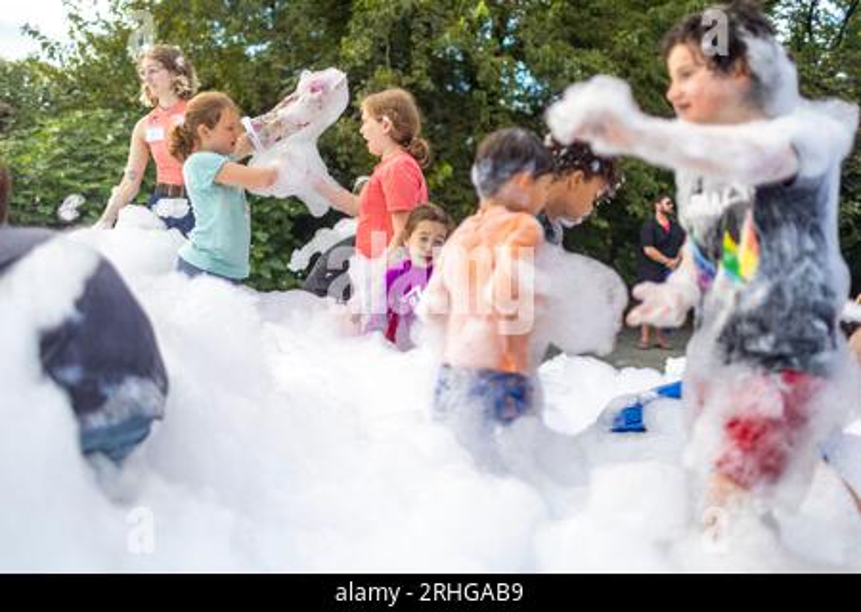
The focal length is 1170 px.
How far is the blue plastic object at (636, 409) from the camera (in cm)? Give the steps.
Opposite edges: (611, 431), (682, 382)
Actual size ≈ 21.0 cm
Size in pixels = √((682 - 611)² + (431 - 382)²) = 86 px
Depth = focal length · actual size / size in pixels = 1170 · 21.0 / 86 = 285.7 cm
